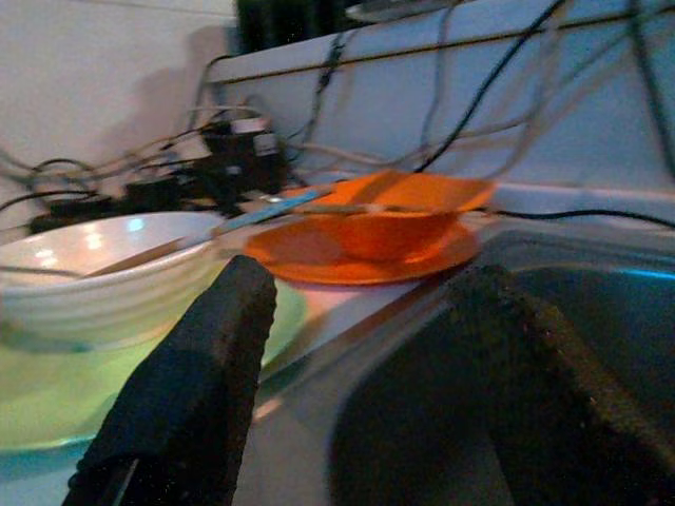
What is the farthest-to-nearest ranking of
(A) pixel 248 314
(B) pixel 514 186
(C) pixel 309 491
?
1. (B) pixel 514 186
2. (C) pixel 309 491
3. (A) pixel 248 314

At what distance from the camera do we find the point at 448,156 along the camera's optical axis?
1.713 ft

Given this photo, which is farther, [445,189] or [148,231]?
[445,189]

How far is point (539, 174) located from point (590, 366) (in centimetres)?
45.1

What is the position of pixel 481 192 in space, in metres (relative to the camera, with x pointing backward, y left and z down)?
(-0.372, -0.127, -0.049)

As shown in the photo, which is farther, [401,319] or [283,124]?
[283,124]

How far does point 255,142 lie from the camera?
680 mm

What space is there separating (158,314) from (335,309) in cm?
12.4

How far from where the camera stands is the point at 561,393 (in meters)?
0.064

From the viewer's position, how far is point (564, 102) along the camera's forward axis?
415 mm

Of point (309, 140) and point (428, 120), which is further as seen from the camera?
point (309, 140)

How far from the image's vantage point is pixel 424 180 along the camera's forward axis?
0.463 metres

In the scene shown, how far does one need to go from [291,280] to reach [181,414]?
312mm

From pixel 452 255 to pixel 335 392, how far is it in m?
0.185

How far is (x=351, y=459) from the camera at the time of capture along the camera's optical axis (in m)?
0.218

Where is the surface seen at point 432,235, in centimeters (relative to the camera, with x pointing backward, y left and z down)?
(-36.6, -8.3, -1.1)

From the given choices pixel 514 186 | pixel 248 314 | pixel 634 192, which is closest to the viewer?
pixel 248 314

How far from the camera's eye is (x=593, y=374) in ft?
0.210

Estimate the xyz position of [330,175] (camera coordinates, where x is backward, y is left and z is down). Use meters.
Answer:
(-0.668, 0.011, -0.115)

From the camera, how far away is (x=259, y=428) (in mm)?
206

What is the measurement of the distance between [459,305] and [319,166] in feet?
2.001

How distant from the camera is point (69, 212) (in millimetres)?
576

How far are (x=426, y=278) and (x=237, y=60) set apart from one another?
0.594m
